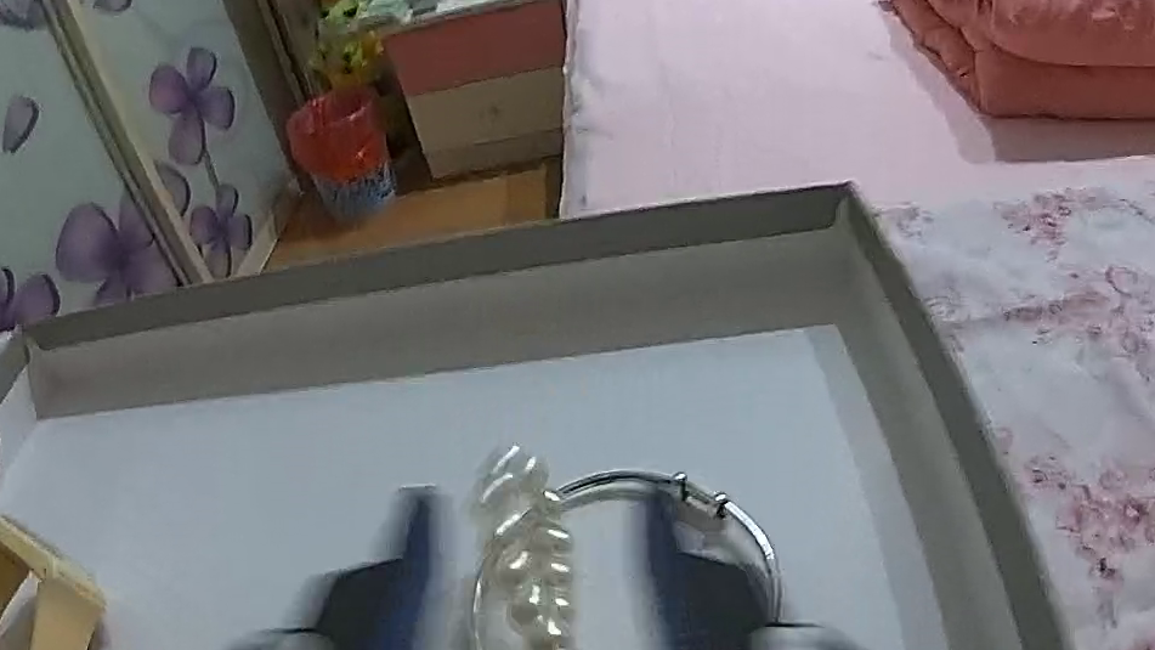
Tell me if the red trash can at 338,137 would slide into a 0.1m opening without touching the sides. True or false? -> false
